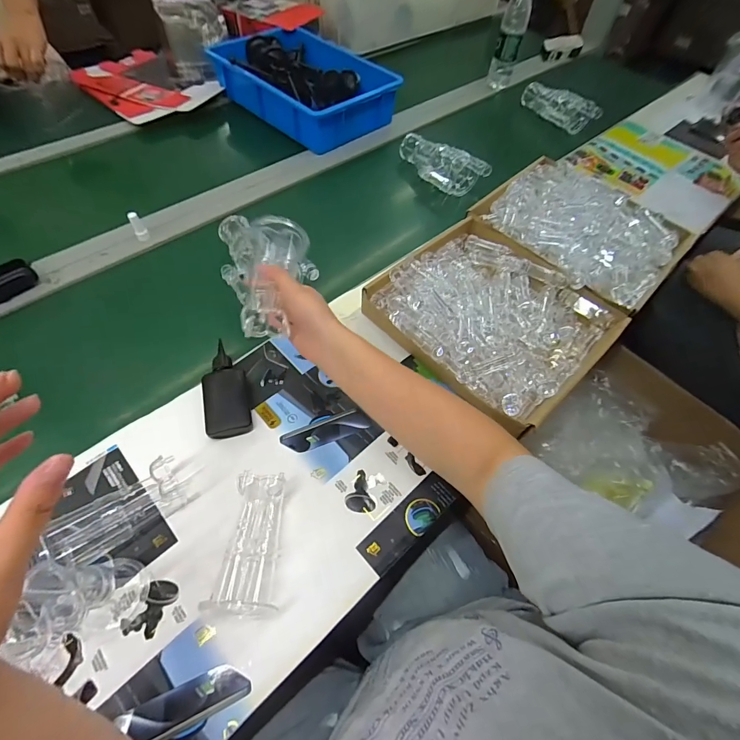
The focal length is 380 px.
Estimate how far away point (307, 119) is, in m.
0.862
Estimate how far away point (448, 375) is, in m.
0.536
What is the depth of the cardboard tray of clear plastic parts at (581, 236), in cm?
67.9
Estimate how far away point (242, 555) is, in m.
0.369
